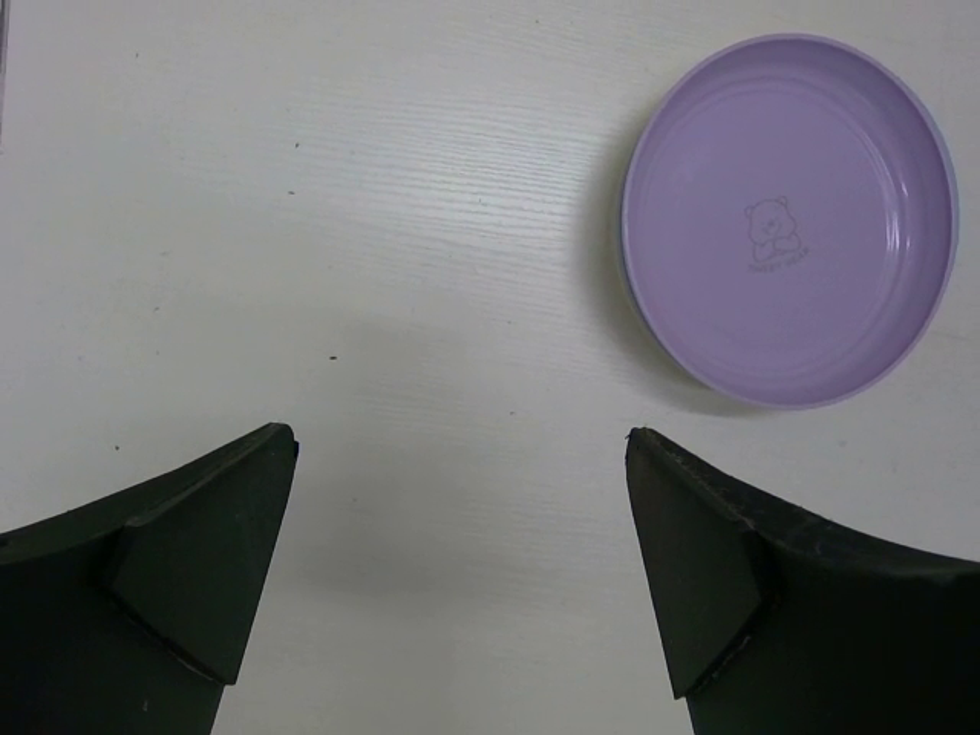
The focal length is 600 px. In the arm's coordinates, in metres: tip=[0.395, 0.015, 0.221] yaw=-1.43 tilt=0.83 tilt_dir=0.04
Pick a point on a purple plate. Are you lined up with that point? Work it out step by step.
Purple plate: pixel (789, 215)
Where the gripper would land if it went straight down: (435, 380)
Gap right in the picture ~ 0.203 m
Gap up in the picture ~ 0.097 m
Picture right, in the arm's axes = (cos(yaw), sin(yaw)) = (cos(-1.43), sin(-1.43)) = (0.140, -0.990)
Picture up, in the arm's axes = (-sin(yaw), cos(yaw)) = (0.990, 0.140)
Move = gap right * picture right + gap up * picture up = 0.203 * (0.140, -0.990) + 0.097 * (0.990, 0.140) = (0.124, -0.187) m
New position = tip + move = (0.395, 0.015) + (0.124, -0.187) = (0.519, -0.172) m
Distance to move = sqrt(0.124**2 + (-0.187)**2) = 0.224 m
Lined up (within 0.02 m)? 0.224 >= 0.02, so no
